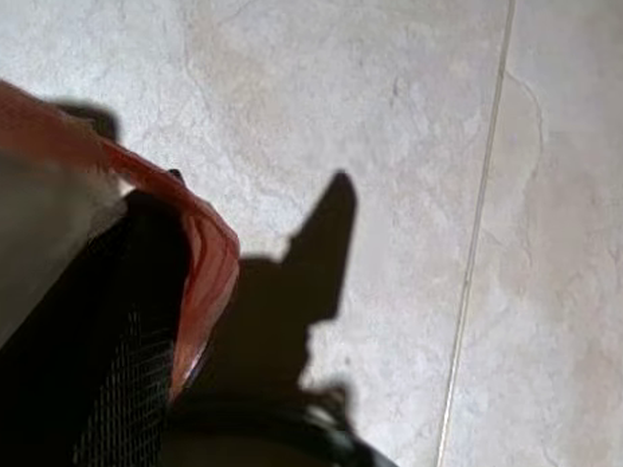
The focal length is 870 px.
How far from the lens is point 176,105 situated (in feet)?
1.138

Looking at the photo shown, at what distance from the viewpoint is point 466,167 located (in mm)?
384

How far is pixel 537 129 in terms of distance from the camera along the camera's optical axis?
396 millimetres

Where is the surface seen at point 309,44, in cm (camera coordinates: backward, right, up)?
(-36.3, 0.0, 7.8)

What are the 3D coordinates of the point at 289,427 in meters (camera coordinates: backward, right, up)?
(-0.355, -0.008, -0.078)

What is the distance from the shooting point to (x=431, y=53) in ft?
1.247

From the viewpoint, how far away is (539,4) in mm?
398

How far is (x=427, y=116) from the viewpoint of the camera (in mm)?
378

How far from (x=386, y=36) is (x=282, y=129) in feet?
0.205

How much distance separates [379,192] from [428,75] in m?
0.058

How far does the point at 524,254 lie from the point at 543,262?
11mm

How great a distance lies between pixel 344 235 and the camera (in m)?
0.366

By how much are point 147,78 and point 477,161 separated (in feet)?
0.471

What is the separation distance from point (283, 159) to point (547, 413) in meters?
0.170

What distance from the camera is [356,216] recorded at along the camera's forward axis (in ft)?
1.206

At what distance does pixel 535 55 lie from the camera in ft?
1.301

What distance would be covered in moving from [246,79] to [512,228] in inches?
5.33

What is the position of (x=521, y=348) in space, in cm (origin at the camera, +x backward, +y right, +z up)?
(-39.1, 9.7, -5.3)
